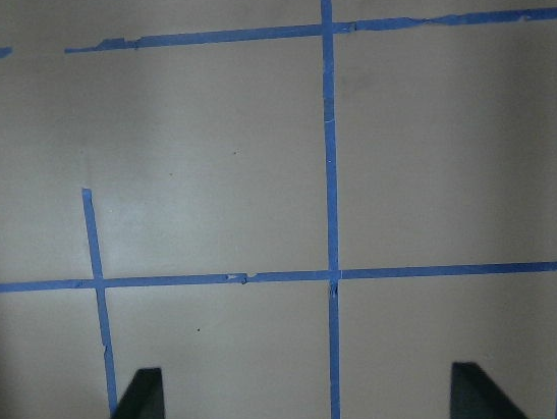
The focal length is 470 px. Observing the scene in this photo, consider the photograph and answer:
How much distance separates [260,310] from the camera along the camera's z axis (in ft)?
1.63

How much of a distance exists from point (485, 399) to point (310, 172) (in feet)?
1.16

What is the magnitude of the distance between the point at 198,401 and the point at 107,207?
234 millimetres

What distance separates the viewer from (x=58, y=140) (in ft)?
1.52

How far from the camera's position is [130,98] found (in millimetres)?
454

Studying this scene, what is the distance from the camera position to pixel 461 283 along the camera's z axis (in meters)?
0.48

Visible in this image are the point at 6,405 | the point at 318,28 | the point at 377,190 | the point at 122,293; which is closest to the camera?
the point at 318,28

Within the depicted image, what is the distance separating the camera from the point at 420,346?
1.644 ft

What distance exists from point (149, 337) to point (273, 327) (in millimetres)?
134

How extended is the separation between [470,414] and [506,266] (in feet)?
1.28

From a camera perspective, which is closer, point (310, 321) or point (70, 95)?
point (70, 95)

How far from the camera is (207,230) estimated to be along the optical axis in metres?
0.48

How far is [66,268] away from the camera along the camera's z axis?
49.3 cm

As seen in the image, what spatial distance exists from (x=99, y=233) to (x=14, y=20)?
0.22m

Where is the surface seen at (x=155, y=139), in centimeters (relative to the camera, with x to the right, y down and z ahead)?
(-12.1, -6.9, 46.2)

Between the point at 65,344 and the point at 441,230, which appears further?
the point at 65,344

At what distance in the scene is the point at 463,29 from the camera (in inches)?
17.05

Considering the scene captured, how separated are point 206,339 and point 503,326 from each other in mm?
310

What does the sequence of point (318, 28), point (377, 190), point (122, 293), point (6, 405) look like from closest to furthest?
point (318, 28) → point (377, 190) → point (122, 293) → point (6, 405)

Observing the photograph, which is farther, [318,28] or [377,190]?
[377,190]

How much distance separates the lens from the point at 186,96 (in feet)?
1.48

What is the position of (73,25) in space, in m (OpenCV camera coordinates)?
(-0.193, -0.173, 0.441)

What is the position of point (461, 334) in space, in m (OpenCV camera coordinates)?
(0.190, 0.130, 0.497)
